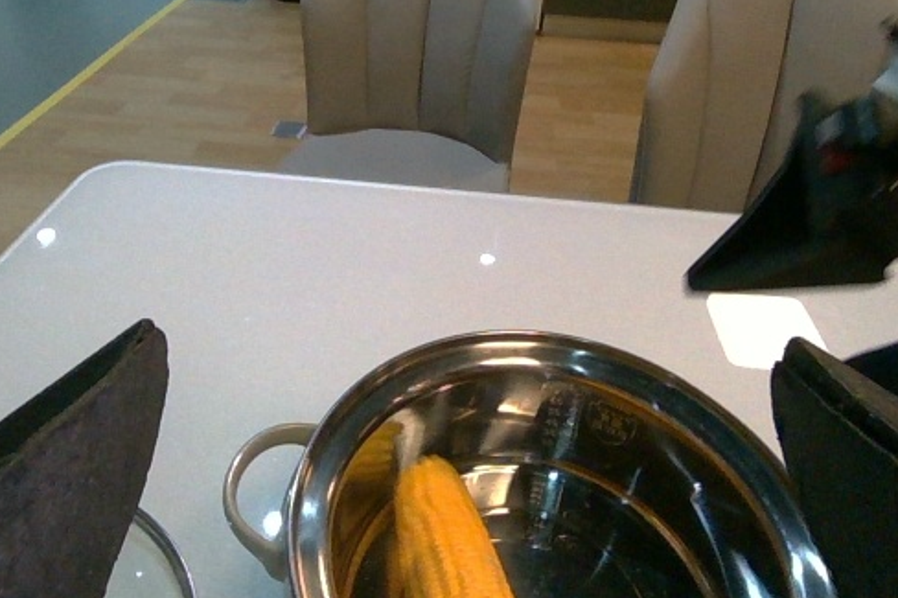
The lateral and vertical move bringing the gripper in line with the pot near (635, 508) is 12.3 cm right and 28.2 cm down.
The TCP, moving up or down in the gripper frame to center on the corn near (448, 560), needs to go 22.9 cm down.
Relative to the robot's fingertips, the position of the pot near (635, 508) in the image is lower.
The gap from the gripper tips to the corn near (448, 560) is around 25.9 cm.
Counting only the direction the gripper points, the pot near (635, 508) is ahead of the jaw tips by 18.8 cm.
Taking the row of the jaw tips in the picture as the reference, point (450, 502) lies below it.
